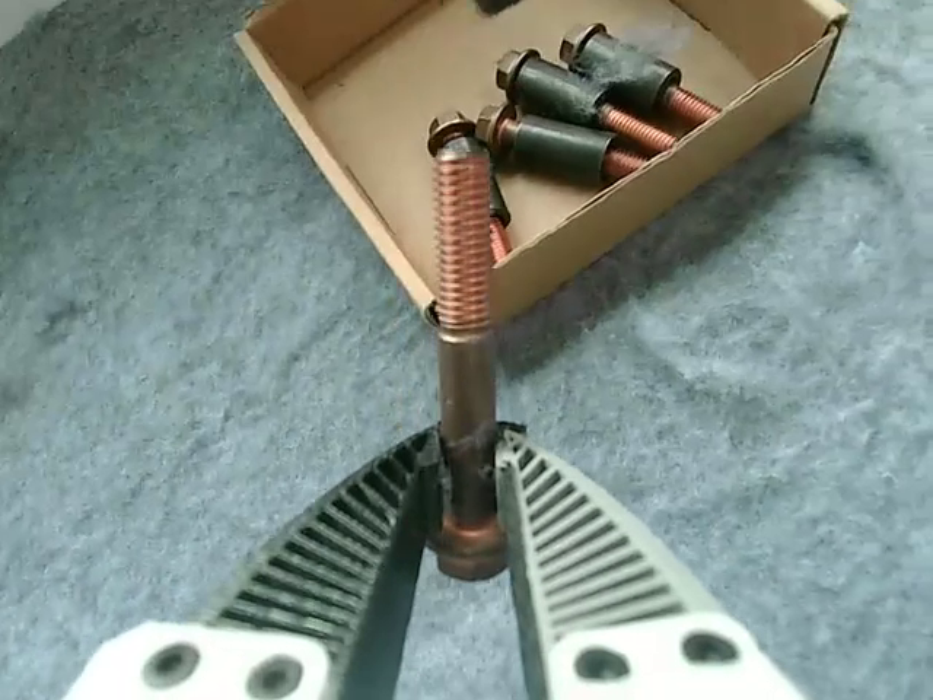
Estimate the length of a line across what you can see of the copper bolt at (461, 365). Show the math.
True size ≈ 7.6 cm
Opposite edges: (452, 144), (470, 580)
Apparent size = √((470 - 452)² + (580 - 144)²) = 436 px
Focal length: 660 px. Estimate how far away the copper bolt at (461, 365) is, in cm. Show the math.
Depth = focal length × true size / apparent size = 660 × 7.6 / 436 = 11.5 cm
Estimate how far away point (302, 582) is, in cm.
8.8
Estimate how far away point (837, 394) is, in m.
0.192
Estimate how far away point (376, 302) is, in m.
0.247
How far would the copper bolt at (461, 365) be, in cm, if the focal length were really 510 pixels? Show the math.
Depth = focal length × true size / apparent size = 510 × 7.6 / 436 = 8.9 cm
